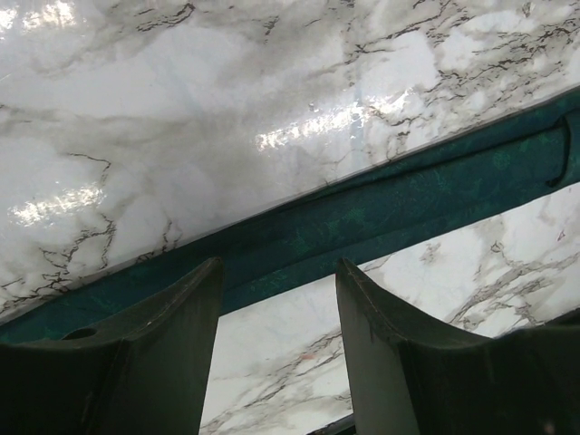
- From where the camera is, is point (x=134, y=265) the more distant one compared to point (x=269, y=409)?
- No.
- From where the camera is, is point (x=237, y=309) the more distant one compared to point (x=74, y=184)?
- Yes.
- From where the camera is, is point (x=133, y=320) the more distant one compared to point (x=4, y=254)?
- No.
